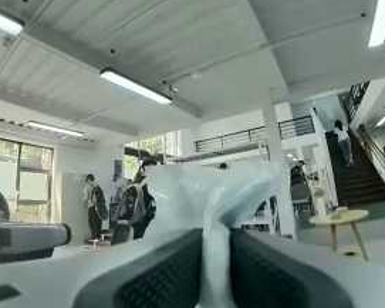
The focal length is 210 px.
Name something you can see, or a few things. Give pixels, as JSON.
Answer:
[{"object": "thin white bag", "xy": [195, 192]}]

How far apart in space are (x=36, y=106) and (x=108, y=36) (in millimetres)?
2335

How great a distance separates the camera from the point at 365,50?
233.5 centimetres

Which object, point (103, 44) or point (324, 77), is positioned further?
point (324, 77)

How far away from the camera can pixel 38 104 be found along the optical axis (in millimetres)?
3527

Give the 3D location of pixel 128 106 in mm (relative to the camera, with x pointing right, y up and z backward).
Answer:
(-1227, 896, -3974)

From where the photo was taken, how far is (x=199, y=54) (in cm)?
260.4

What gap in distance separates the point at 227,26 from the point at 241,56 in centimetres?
49.5

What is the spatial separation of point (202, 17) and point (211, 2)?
224mm

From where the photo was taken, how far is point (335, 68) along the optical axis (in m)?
2.897

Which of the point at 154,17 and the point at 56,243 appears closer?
the point at 56,243

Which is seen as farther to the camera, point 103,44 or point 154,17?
point 103,44

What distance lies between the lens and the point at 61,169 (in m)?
5.378

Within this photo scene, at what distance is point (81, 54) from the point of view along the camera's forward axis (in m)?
2.275

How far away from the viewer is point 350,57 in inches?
100.49

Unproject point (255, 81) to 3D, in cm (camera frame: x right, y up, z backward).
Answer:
(102.1, 119.2, -328.8)

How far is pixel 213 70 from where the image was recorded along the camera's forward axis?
2.943 metres

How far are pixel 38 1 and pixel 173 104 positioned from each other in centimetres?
257.6
